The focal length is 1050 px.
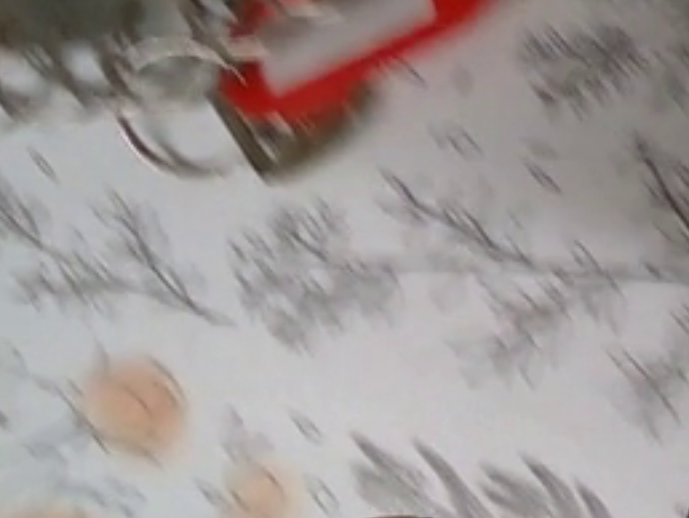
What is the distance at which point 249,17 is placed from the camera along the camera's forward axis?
0.556 feet

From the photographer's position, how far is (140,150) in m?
0.18

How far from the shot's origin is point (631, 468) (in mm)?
166

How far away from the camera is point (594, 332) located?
0.16 metres

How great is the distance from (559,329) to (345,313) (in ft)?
0.12

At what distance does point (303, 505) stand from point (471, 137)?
6.9 centimetres

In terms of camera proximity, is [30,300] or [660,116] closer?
[660,116]

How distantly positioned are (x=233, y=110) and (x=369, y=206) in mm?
27

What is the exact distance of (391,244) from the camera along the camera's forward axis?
0.566ft

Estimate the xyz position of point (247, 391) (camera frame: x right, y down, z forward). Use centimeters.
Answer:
(-1.6, 2.2, 18.5)

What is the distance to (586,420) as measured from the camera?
0.17 m

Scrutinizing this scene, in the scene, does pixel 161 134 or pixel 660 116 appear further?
pixel 161 134

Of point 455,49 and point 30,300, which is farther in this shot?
point 30,300

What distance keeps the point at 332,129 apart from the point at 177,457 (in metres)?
0.06

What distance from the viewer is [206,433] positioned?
0.621ft

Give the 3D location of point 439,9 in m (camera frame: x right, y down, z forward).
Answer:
(0.014, -0.038, 0.157)

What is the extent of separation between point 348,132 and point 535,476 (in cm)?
6.4

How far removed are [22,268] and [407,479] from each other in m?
0.08

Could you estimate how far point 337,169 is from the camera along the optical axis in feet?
0.57

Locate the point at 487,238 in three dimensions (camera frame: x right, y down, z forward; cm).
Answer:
(2.3, -0.3, 16.7)

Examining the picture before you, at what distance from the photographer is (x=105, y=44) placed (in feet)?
0.59
